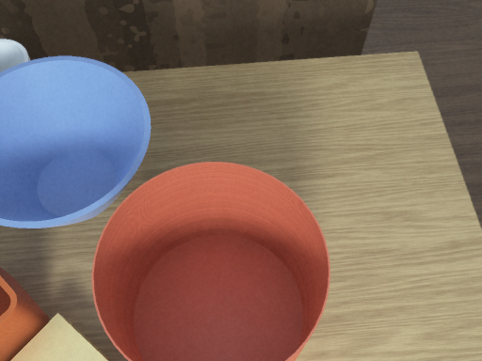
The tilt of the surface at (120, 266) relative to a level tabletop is 89°.
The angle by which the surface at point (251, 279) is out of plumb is 90°.
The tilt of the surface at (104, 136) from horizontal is 62°.
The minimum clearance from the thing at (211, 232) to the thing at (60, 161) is 2.7 centimeters.
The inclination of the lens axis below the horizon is 61°.
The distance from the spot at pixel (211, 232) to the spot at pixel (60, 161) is 16.1 centimeters.
